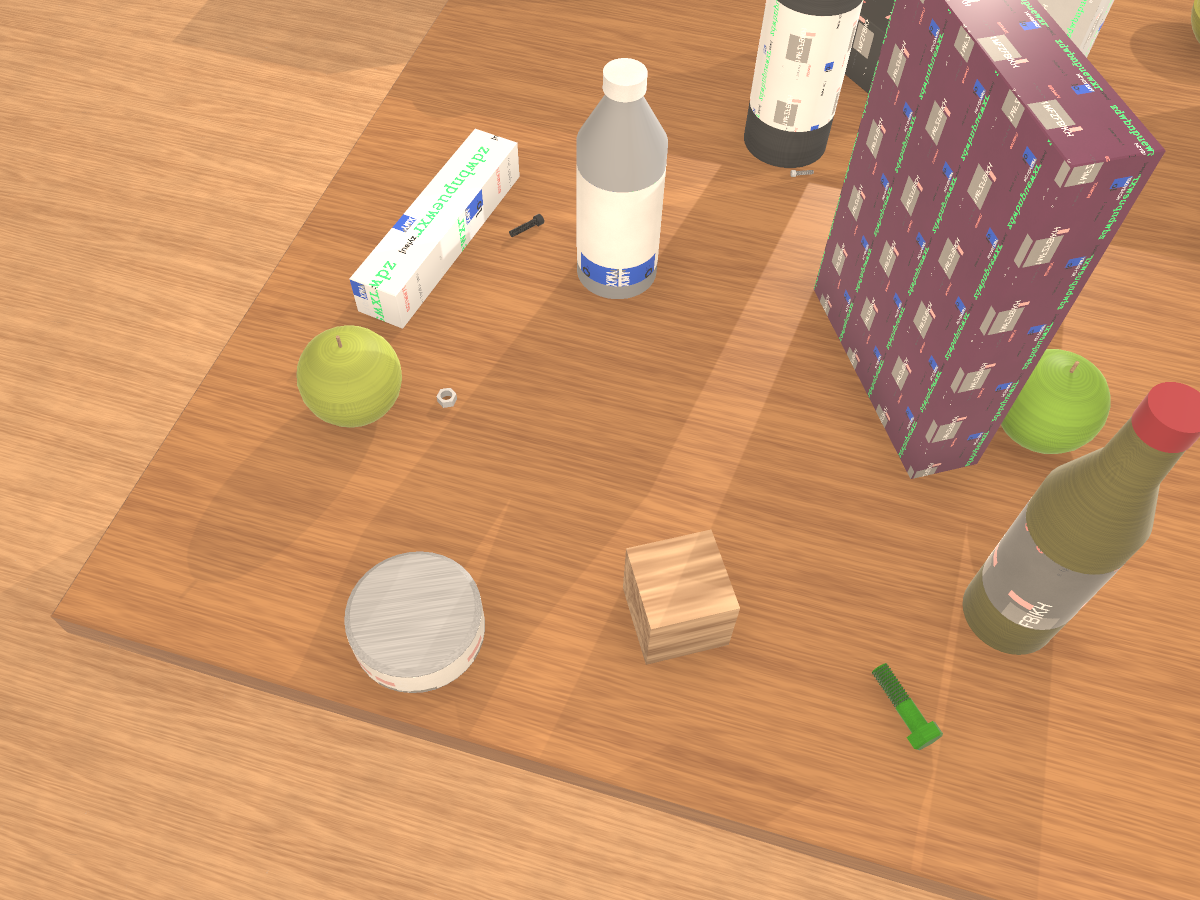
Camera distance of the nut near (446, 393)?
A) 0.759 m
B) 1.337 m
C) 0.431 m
A)
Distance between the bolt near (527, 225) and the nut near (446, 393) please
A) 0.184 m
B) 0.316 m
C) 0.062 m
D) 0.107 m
A)
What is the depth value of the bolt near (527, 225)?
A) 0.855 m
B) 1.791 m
A)
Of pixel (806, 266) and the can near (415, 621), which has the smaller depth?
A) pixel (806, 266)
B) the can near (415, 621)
B)
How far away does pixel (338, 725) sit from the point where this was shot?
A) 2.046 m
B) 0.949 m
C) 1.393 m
C)
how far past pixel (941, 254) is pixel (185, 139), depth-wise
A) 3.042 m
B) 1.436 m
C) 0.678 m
B)
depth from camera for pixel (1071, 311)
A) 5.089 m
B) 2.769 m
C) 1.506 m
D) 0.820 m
D)
